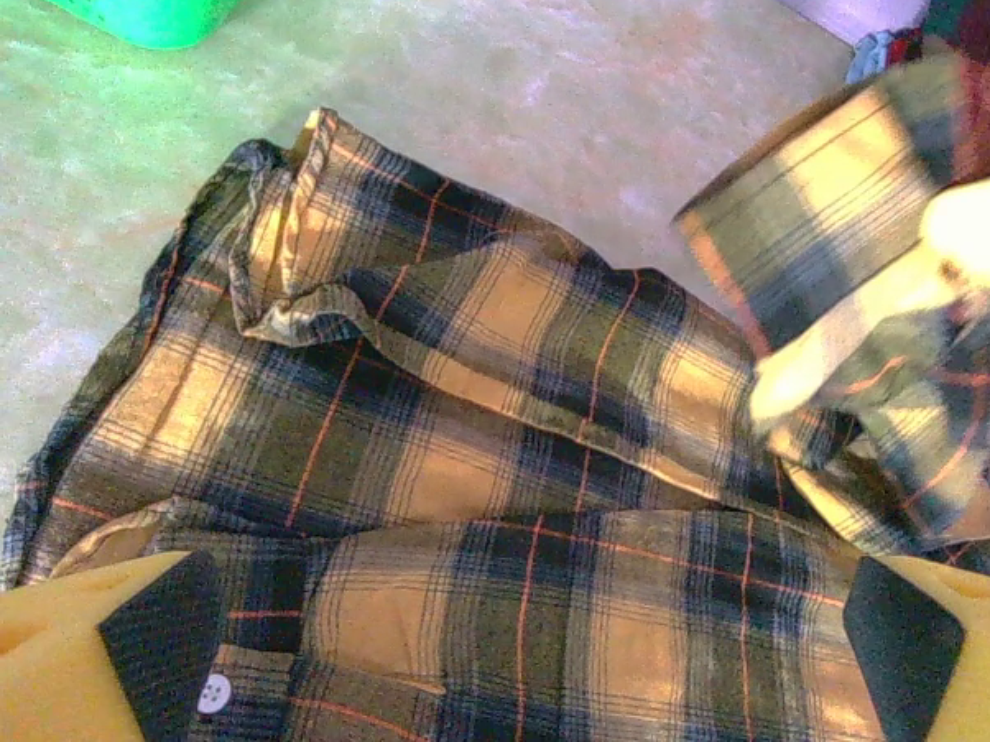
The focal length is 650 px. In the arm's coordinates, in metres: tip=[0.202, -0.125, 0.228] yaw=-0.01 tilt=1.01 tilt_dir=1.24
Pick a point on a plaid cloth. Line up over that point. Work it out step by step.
Plaid cloth: at (481, 482)
Going straight down, the gripper lands at: (311, 601)
Offset right in the image ≈ 0.073 m
Offset up in the image ≈ 0.057 m
Image right, in the arm's axes = (cos(yaw), sin(yaw)) = (cos(-0.01), sin(-0.01)) = (1.000, -0.010)
Image up, in the arm's axes = (-sin(yaw), cos(yaw)) = (0.010, 1.000)
Move = offset right · image right + offset up · image up = 0.073 · (1.000, -0.010) + 0.057 · (0.010, 1.000) = (0.074, 0.056) m
Goal = tip + move = (0.202, -0.125) + (0.074, 0.056) = (0.276, -0.069) m
Length of the move = √(0.074² + 0.056²) = 0.093 m
Lined up already (within 0.02 m)? 0.093 ≥ 0.02, so no
